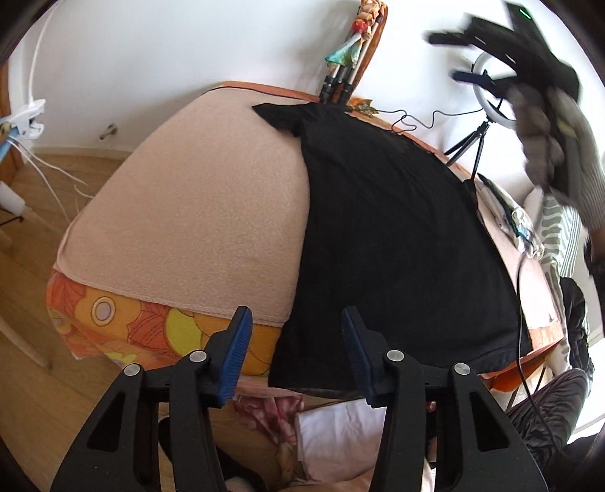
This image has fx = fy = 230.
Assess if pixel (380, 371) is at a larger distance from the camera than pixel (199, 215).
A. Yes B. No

B

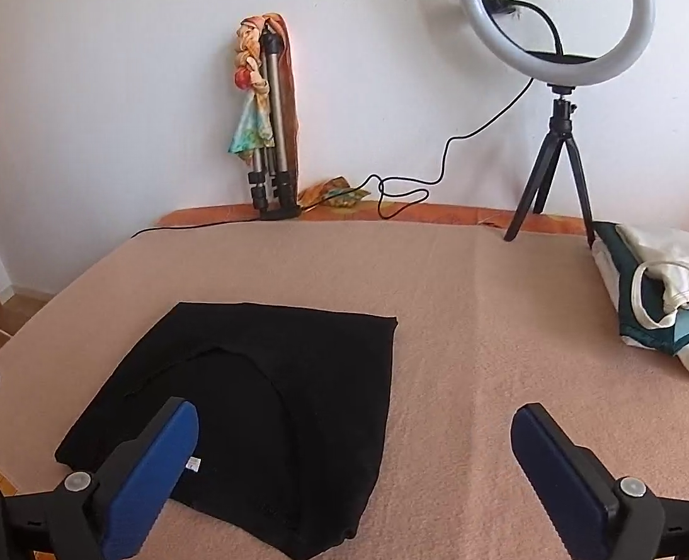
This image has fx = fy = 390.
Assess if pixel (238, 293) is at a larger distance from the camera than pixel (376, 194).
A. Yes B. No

B

